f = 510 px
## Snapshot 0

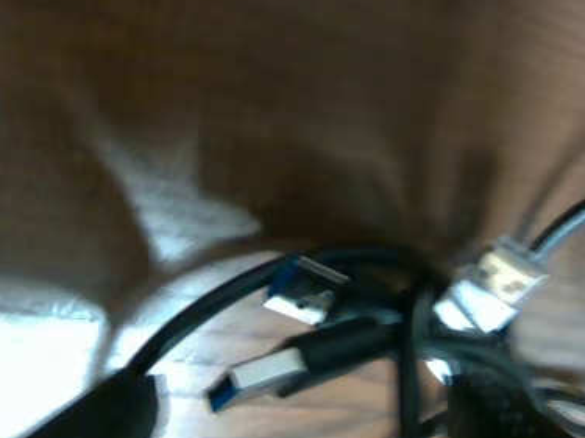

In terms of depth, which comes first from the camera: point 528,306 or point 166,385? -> point 166,385
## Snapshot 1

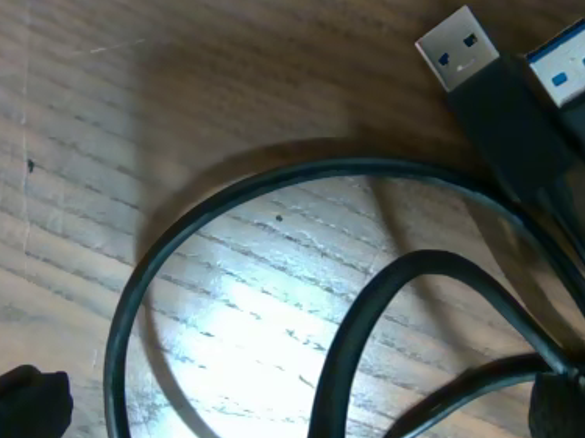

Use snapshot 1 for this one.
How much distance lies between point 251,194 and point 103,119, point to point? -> 1.5 inches
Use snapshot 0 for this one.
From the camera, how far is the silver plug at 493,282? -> 4.2 inches
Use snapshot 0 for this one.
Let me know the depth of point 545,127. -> 4.6 inches
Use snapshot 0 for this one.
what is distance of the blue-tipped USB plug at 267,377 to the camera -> 3.9 inches
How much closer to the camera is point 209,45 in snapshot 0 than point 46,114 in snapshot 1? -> 1.0 inches
